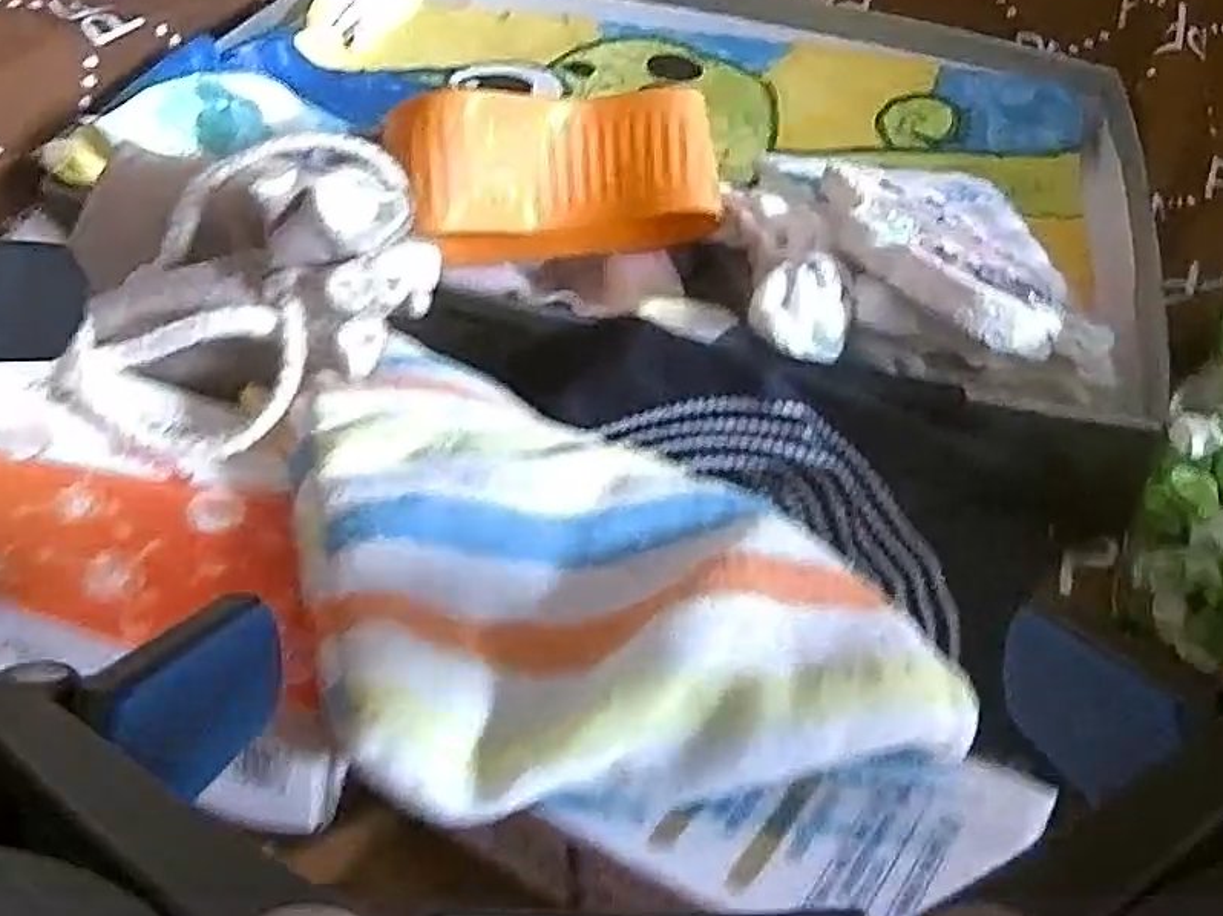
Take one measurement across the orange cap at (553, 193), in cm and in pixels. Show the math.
Actual size ≈ 4.8 cm
Endpoints: (548, 96), (558, 259)
Size in the image = sqrt((558 - 548)^2 + (259 - 96)^2) = 163 px
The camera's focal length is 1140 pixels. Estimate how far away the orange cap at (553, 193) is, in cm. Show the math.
Distance from the camera = focal length * actual size / size in the image = 1140 * 4.8 / 163 = 33.6 cm
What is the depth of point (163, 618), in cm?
19.7
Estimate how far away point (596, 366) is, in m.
0.289
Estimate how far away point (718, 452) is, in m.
0.279
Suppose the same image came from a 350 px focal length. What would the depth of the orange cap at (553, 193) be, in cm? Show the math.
Distance from the camera = focal length * actual size / size in the image = 350 * 4.8 / 163 = 10.3 cm
